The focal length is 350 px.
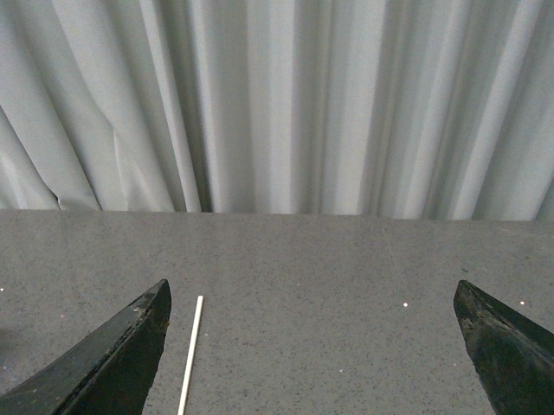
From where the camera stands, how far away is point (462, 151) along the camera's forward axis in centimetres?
64.4

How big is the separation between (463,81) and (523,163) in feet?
0.66

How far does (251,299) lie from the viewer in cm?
49.0

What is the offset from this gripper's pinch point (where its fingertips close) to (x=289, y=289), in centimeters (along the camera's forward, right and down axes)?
(40.9, 1.0, 9.2)

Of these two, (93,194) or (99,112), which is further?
(93,194)

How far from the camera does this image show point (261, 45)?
56.2 centimetres

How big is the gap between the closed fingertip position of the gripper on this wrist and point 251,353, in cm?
34.8

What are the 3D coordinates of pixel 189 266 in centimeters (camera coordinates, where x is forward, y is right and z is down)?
(55.4, -14.2, 8.9)

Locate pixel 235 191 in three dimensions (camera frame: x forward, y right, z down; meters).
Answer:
(0.696, -0.085, -0.041)

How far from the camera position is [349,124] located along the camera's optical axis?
24.21 inches

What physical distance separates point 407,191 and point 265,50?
0.37 m

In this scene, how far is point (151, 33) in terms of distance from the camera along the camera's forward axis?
1.697 ft

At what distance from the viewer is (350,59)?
22.15 inches

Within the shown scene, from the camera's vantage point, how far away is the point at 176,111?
58.7cm

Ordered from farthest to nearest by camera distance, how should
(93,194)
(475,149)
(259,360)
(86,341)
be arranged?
(93,194) > (475,149) > (259,360) > (86,341)

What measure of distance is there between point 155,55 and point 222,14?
12.2cm

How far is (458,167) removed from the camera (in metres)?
0.66

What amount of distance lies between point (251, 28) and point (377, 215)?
1.454 ft

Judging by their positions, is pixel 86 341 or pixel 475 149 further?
pixel 475 149

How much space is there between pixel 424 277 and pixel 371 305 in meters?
0.11

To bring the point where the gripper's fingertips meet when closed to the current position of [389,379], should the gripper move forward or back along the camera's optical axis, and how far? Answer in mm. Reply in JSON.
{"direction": "forward", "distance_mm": 282}

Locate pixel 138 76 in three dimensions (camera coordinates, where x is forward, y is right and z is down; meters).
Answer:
(0.577, -0.235, -0.228)

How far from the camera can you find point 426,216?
0.72 m

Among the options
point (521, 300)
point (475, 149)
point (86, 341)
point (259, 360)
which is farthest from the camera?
point (475, 149)

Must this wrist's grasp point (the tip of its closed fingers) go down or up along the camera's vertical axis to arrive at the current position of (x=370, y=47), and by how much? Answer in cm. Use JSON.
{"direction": "up", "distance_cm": 27.8}

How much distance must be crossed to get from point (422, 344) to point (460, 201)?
0.36m

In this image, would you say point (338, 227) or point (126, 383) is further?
point (338, 227)
